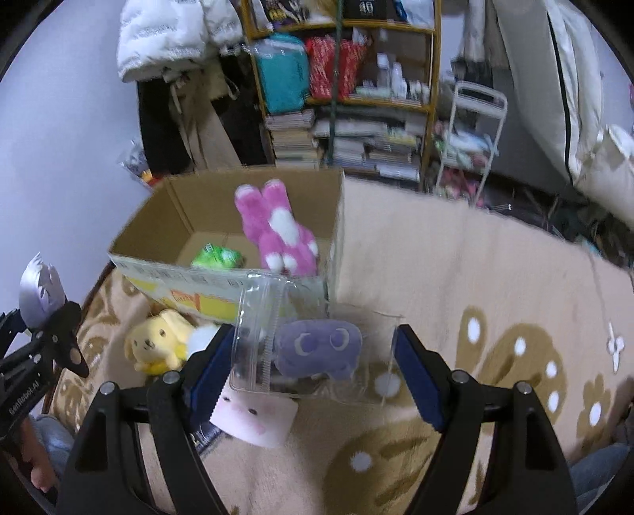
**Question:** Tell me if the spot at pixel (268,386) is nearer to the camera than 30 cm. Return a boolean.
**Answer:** True

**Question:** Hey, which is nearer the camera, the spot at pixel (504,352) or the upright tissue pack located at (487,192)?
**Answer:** I can't spot any upright tissue pack.

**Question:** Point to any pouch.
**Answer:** (317,353)

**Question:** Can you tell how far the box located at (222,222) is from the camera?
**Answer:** 34.5 cm

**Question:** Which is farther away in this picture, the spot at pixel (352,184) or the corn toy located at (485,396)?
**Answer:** There isn't a corn toy in this view.

